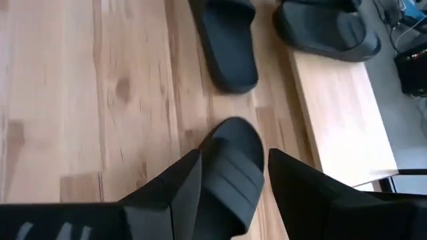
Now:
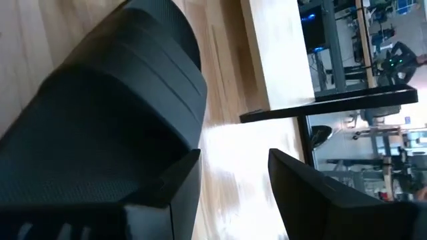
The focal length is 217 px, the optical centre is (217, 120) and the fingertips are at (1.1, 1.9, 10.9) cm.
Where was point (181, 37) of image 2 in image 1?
[249, 145]
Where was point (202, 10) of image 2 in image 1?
[270, 110]
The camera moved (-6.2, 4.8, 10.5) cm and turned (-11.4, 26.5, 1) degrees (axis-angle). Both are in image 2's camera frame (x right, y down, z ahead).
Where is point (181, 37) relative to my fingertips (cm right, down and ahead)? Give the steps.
Same point in image 1: (249, 145)
Lens distortion: small
Corrected for the turn = (249, 145) rotated by (11.4, -26.5, -1) degrees = (146, 101)
Disparity in y = 101 - 37 = 64 px
Pixels from centre = 101 - 120 = -19 px
Depth = (focal length * move down - pixels from centre * move ahead) / disparity = (217 * 4.8 - (-19) * 10.5) / 64 = (1041.6 - (-199.5)) / 64 = 1241.1 / 64 = 19.4 cm
Right of the camera = (x - centre x) * depth / focal length = (181 - 217) * 19.4 / 217 = -3.2 cm
Down from the camera = (y - centre y) * depth / focal length = (37 - 120) * 19.4 / 217 = -7.4 cm
Offset = (right, down, depth) - fingertips = (-3.2, -7.4, 19.4) - (1.1, 1.9, 10.9) = (-4.3, -9.3, 8.5) cm
Between the fingers? no
